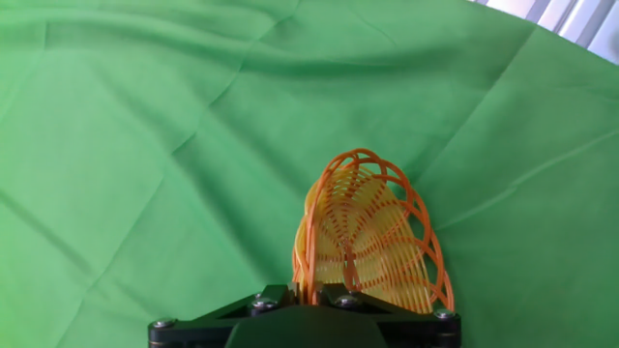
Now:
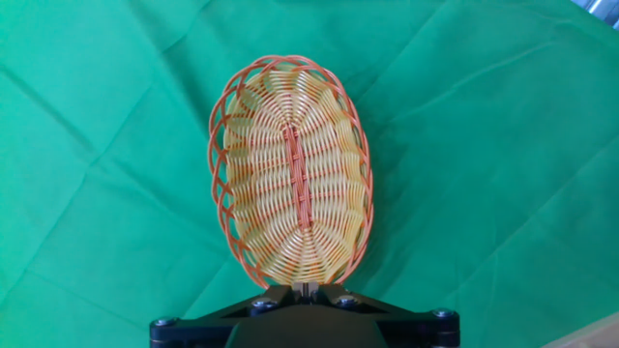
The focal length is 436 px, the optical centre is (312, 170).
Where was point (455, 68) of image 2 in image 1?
[511, 163]
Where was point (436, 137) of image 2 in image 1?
[497, 244]
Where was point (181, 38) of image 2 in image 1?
[190, 137]
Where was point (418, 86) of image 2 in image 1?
[469, 185]
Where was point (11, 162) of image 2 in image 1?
out of view
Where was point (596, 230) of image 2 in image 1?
out of view
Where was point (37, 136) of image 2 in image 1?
[29, 252]
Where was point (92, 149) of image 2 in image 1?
[91, 266]
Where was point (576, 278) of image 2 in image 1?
out of view
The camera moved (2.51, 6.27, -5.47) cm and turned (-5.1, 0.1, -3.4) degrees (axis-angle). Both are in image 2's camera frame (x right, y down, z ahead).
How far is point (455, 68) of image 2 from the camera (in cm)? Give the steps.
Same point in image 1: (511, 163)
Lens distortion: small
Without the rotation = (511, 163) rotated by (5.1, -0.1, 3.4) degrees = (512, 136)
Parallax in y = 136 - 68 = 68 px
Pixels from centre = 136 - 170 = -34 px
Depth = (focal length · move down - pixels from centre · move ahead) / parallax = (436 · 6.27 - (-34) · (-5.47)) / 68 = (2733.72 - 185.98) / 68 = 2547.74 / 68 = 37.5 cm
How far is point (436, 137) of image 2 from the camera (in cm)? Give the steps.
Same point in image 1: (497, 244)
Lens distortion: small
Without the rotation = (497, 244) rotated by (5.1, -0.1, 3.4) degrees = (490, 215)
Parallax in y = 215 - 137 = 78 px
Pixels from centre = 215 - 170 = 45 px
Depth = (focal length · move down - pixels from centre · move ahead) / parallax = (436 · 6.27 - 45 · (-5.47)) / 78 = (2733.72 - (-246.15)) / 78 = 2979.87 / 78 = 38.2 cm
